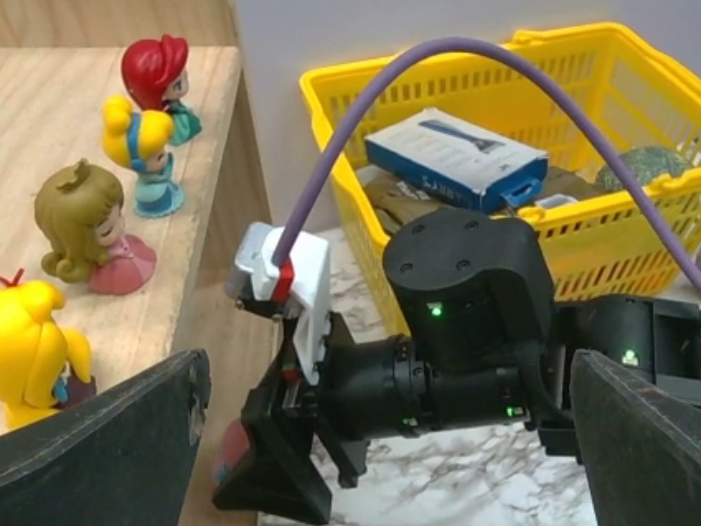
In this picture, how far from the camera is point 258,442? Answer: 13.4 in.
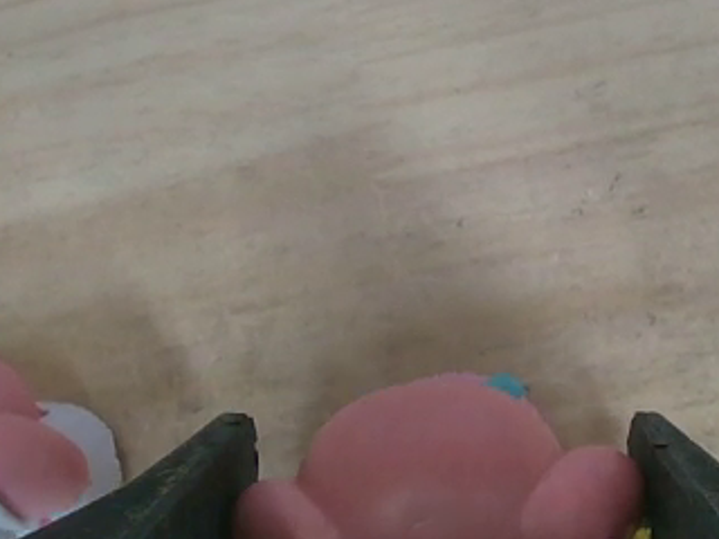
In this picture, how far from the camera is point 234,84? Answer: 8.9 in.
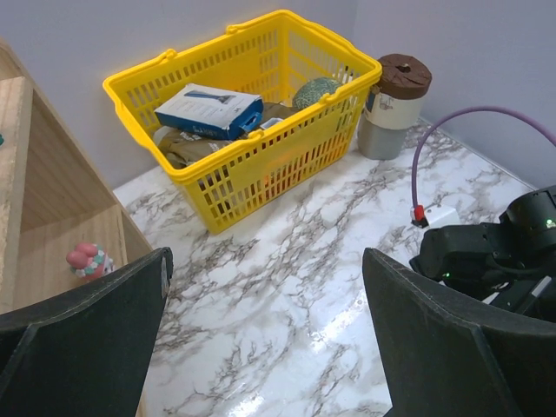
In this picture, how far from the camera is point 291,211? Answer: 29.5 in.
